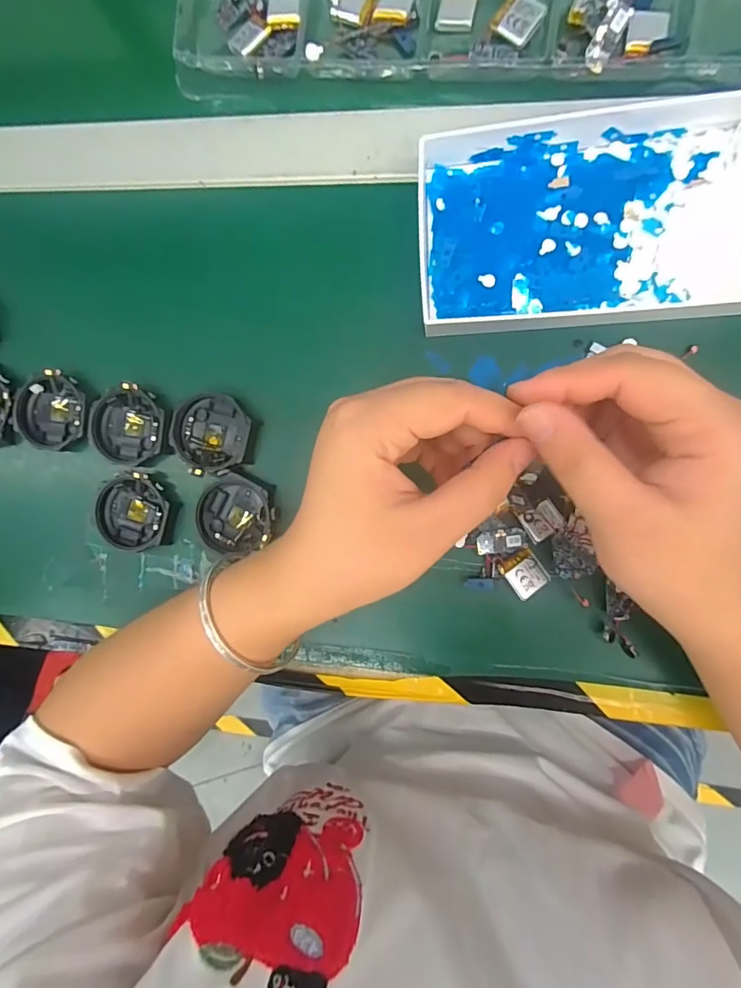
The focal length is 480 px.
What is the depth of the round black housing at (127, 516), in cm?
30.4
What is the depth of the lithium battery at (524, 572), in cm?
26.7
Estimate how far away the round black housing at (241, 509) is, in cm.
29.7
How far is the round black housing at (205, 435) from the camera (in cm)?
29.6
